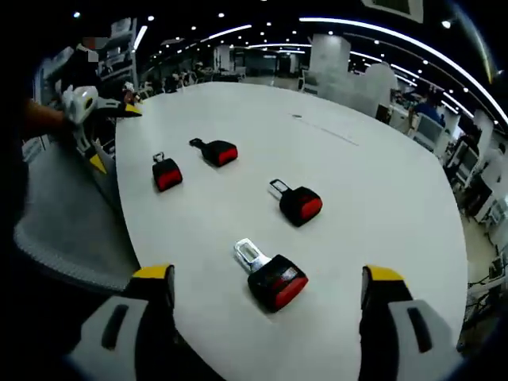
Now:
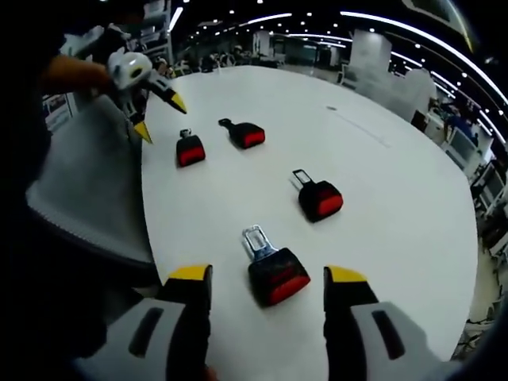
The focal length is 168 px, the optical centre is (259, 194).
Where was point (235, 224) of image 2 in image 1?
[223, 240]
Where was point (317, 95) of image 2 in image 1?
[281, 105]
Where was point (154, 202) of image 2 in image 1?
[139, 230]
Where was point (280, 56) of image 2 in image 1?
[241, 69]
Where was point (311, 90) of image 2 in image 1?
[275, 101]
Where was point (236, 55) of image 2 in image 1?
[198, 72]
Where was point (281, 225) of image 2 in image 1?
[268, 234]
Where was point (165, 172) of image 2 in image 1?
[146, 199]
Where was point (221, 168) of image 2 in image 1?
[200, 188]
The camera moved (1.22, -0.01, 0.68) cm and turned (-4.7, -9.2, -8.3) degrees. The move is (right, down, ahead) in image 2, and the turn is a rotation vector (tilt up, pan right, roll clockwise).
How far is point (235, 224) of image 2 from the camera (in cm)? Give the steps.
Same point in image 1: (223, 240)
Lens distortion: small
Without the rotation = (223, 240) rotated by (4.7, 9.2, 8.3) degrees = (246, 221)
Shift in x = 246 - 235 = 11 px
Pixels from centre = 246 - 259 = -13 px
Depth = (focal length * move right - pixels from centre * move ahead) / shift = (168 * 1.22 - (-13) * 0.68) / 11 = (204.96 - (-8.84)) / 11 = 213.8 / 11 = 19.4 cm
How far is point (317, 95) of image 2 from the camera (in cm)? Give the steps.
Same point in image 1: (281, 105)
Lens distortion: too large to triangulate
Depth ~ 62.2 cm
